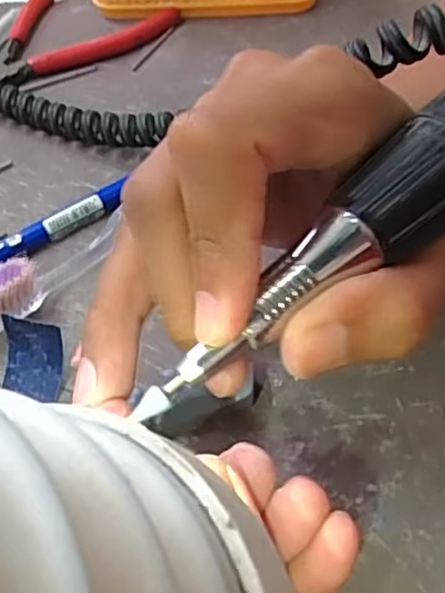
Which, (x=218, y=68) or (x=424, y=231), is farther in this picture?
(x=218, y=68)

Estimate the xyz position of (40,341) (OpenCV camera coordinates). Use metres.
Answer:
(-0.061, 0.015, 0.233)

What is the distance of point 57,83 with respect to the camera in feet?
1.143

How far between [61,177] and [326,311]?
7.18 inches

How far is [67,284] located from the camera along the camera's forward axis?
0.262m

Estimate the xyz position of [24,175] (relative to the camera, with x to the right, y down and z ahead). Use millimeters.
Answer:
(-88, -54, 304)

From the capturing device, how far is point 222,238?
14.5 cm

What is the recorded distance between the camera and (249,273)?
147 millimetres

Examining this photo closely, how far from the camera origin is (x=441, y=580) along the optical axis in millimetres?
191

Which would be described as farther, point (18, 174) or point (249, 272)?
point (18, 174)

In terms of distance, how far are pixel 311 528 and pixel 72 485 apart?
0.100 m

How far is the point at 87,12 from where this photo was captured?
39.4 centimetres

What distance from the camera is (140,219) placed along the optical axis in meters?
0.158

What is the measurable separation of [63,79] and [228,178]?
24.0 cm

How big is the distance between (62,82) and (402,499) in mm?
259

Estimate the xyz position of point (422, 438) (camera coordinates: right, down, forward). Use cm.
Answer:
(6.0, 4.2, 21.5)

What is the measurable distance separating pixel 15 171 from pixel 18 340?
0.103 m

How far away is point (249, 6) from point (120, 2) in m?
0.072

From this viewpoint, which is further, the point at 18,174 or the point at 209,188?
the point at 18,174

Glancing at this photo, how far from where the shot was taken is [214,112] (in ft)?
0.461

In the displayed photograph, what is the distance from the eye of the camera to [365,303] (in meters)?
0.156

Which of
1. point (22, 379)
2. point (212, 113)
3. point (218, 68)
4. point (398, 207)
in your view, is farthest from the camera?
point (218, 68)

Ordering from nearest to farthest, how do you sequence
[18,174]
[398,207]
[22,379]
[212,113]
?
[212,113], [398,207], [22,379], [18,174]
